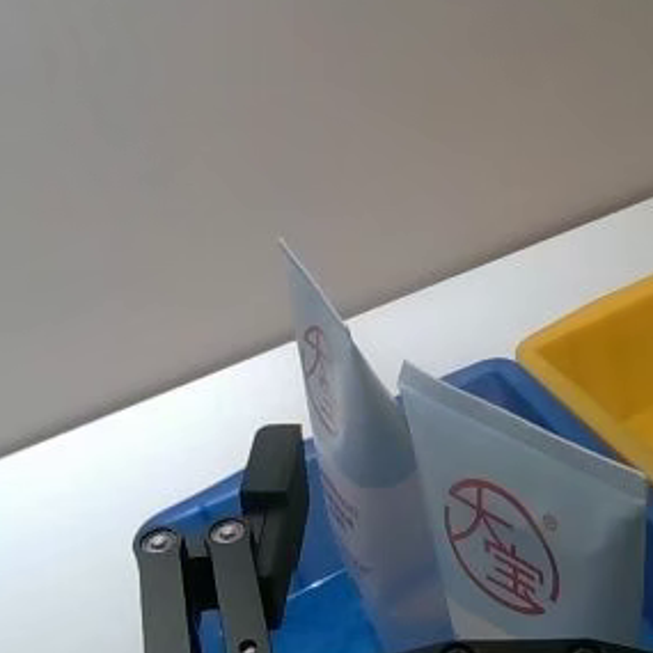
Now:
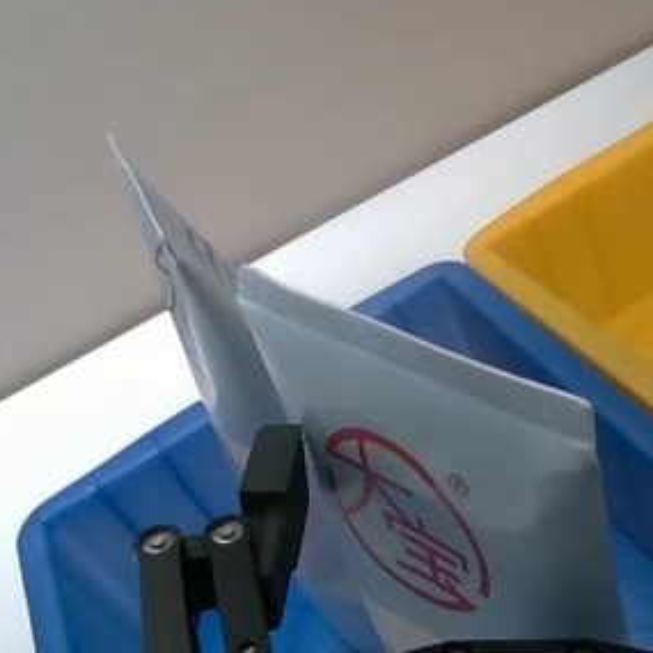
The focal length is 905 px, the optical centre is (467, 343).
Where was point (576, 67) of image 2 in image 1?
[607, 199]
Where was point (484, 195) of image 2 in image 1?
[521, 302]
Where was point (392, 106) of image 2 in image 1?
[449, 216]
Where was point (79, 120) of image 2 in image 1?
[193, 200]
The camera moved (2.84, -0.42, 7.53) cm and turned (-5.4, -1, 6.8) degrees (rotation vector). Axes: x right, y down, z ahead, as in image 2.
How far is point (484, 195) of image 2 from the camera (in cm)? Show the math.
Same point in image 1: (521, 302)
Lens distortion: small
With the camera's turn undone = (521, 302) rotated by (5.4, 1, -6.8) degrees = (527, 209)
Parallax in x = 527 − 484 = 43 px
Pixels from centre = 527 − 467 = 60 px
Depth = (focal length × move right − pixels from centre × move ahead) ÷ parallax = (905 × 2.84 − 60 × 7.53) ÷ 43 = (2570.2 − 451.8) ÷ 43 = 2118.4 ÷ 43 = 49.3 cm
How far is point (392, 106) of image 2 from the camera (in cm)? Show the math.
Same point in image 1: (449, 216)
Lens distortion: small
With the camera's turn undone = (449, 216) rotated by (5.4, 1, -6.8) degrees = (444, 130)
Parallax in x = 444 − 392 = 52 px
Pixels from centre = 444 − 467 = -23 px
Depth = (focal length × move right − pixels from centre × move ahead) ÷ parallax = (905 × 2.84 − (-23) × 7.53) ÷ 52 = (2570.2 − (-173.19)) ÷ 52 = 2743.39 ÷ 52 = 52.8 cm
